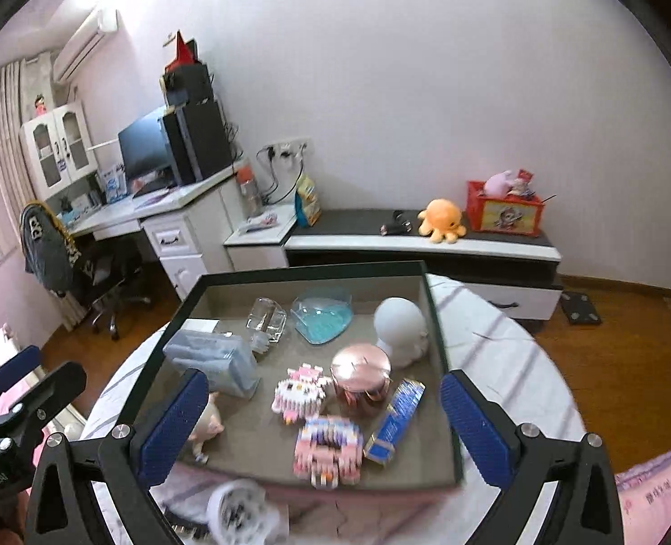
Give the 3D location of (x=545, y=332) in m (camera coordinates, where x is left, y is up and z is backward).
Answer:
(-1.021, -0.263, -1.038)

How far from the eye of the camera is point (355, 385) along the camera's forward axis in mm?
188

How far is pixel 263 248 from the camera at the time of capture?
1172mm

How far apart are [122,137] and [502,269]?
215.4cm

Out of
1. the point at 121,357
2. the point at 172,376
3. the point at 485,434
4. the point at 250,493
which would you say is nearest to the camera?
the point at 485,434

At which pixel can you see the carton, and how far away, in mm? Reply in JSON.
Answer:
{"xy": [396, 419], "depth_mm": 194}

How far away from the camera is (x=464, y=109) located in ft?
3.192

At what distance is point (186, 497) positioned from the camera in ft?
0.507

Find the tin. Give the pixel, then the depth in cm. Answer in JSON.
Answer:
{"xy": [362, 382], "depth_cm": 19.0}

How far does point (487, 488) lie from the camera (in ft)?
0.461

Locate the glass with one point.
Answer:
(266,319)

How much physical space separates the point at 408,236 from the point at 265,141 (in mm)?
841

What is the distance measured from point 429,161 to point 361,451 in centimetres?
124.7

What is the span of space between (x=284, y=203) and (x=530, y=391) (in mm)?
1394

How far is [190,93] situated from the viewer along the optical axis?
3.062 feet

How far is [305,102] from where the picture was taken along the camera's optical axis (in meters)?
1.115

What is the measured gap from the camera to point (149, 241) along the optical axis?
6.285 feet

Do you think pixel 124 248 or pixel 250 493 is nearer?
pixel 250 493

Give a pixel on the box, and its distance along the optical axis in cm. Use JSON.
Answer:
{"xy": [441, 346], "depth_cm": 20.9}

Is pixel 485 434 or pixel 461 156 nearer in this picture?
pixel 485 434

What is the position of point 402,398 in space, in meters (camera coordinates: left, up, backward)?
(-0.057, -0.103, -0.209)

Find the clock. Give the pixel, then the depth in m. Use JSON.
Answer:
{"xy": [242, 517], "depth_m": 0.119}
